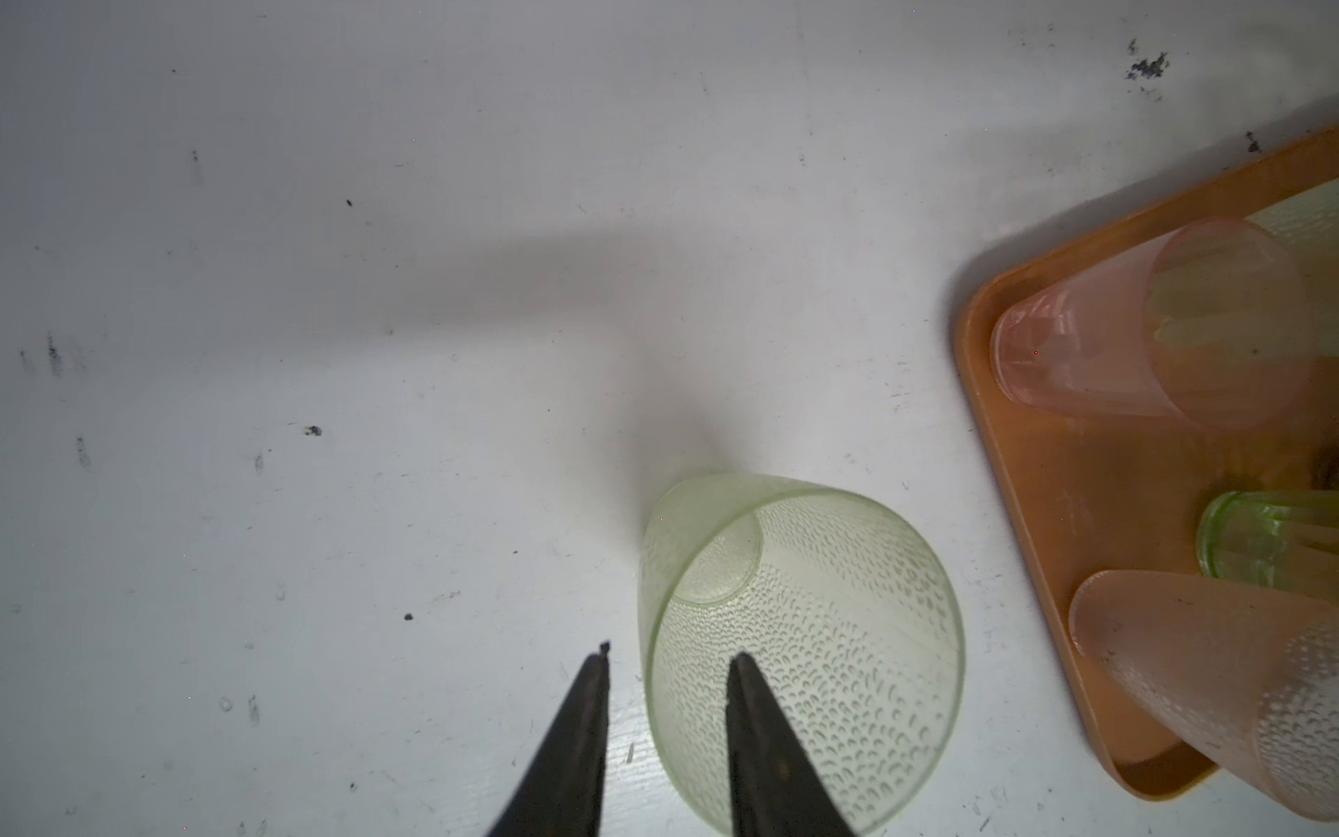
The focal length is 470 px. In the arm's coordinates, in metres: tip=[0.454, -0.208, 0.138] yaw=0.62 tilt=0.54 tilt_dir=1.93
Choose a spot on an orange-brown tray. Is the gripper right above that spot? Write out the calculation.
Orange-brown tray: pixel (1109, 486)
Spot straight below the gripper: (621, 541)
Error right in the picture ≈ 0.257 m
Error up in the picture ≈ 0.018 m
Picture right, in the arm's axes = (cos(yaw), sin(yaw)) = (cos(0.62), sin(0.62)) = (0.814, 0.581)
Picture up, in the arm's axes = (-sin(yaw), cos(yaw)) = (-0.581, 0.814)
Move = error right · picture right + error up · picture up = 0.257 · (0.814, 0.581) + 0.018 · (-0.581, 0.814) = (0.199, 0.164) m
New position = tip + move = (0.454, -0.208) + (0.199, 0.164) = (0.653, -0.044) m
Distance to move = √(0.199² + 0.164²) = 0.258 m
Lined up (within 0.02 m)? 0.258 ≥ 0.02, so no
